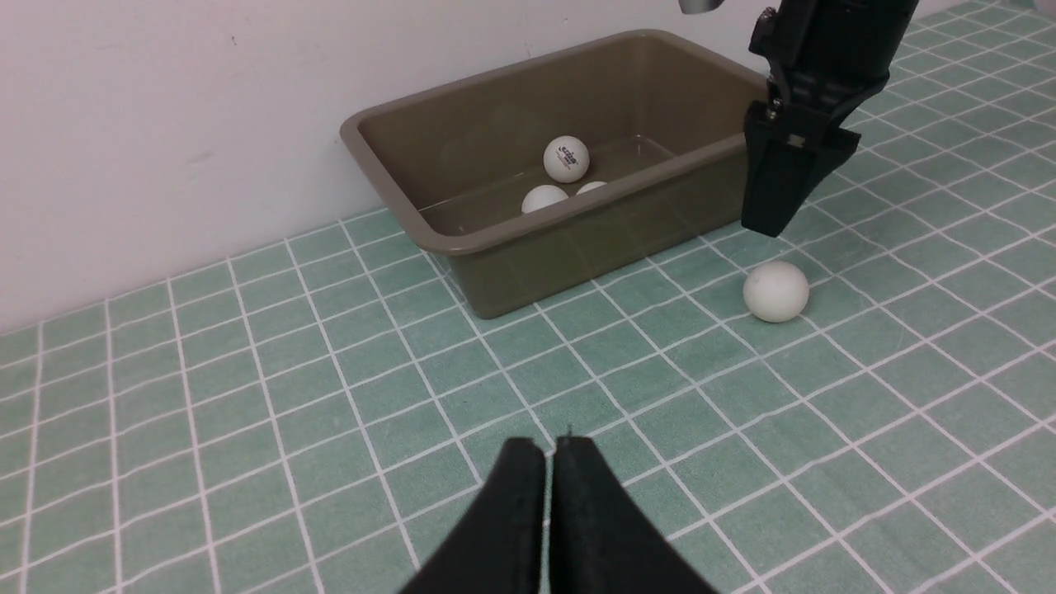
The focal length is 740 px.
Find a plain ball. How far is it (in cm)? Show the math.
Location: (775, 283)
Edges: (743, 291), (808, 291)
Span in the image = 808 - 743 = 65 px
Physical span: about 4.0 cm
Depth = focal length * physical span / span in the image = 740 * 4.0 / 65 = 45.5 cm
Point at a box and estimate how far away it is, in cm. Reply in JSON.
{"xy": [636, 91], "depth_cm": 69.0}
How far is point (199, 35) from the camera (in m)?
0.537
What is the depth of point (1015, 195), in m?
0.580
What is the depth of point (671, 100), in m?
0.663
